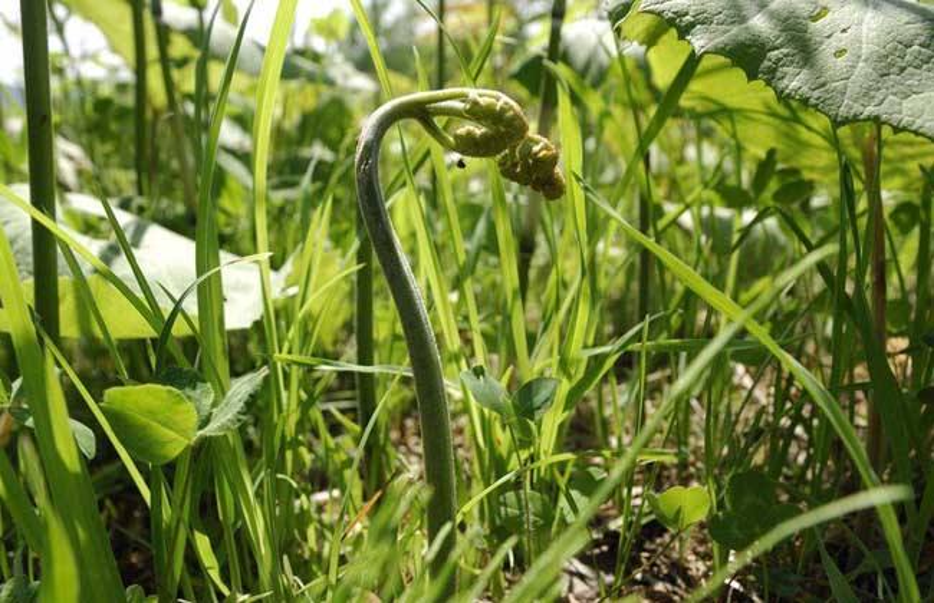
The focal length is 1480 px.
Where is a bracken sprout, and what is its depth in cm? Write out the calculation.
Location: (469, 139)
Edge pixels: (434, 570), (456, 88)
Apparent size = √((456 - 434)² + (570 - 88)²) = 483 px
Real size ≈ 16.5 cm
Distance = focal length × real size / apparent size = 1480 × 16.5 / 483 = 50.6 cm
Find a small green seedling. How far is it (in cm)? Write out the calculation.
Location: (176, 412)
Edge pixels: (112, 425), (262, 384)
Apparent size = √((262 - 112)² + (425 - 384)²) = 156 px
Real size ≈ 5.5 cm
Distance = focal length × real size / apparent size = 1480 × 5.5 / 156 = 52.2 cm
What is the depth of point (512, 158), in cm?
52.0
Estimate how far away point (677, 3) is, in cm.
60.2
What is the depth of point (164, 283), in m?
0.751
